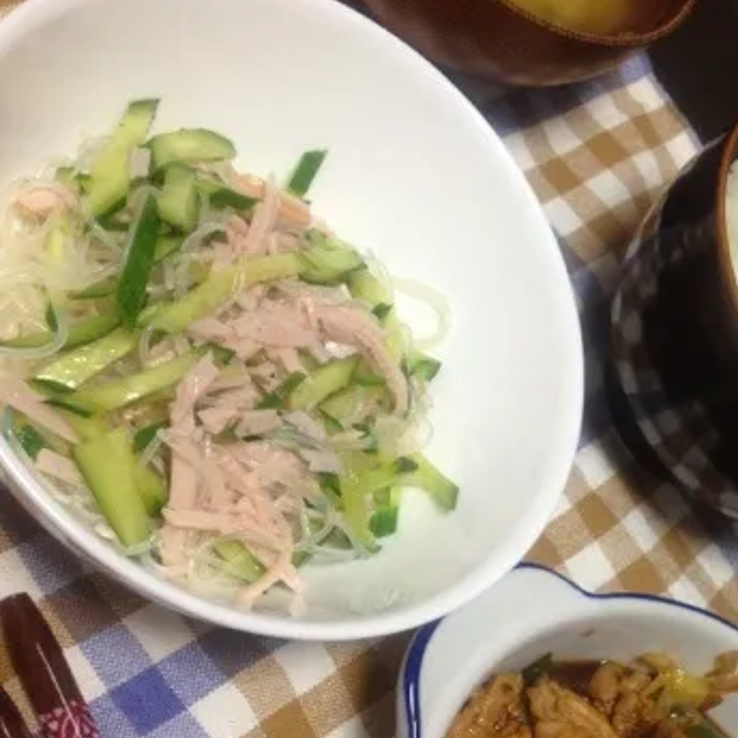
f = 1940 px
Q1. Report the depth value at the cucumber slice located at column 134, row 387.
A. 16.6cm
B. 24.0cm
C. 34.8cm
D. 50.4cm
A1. D.

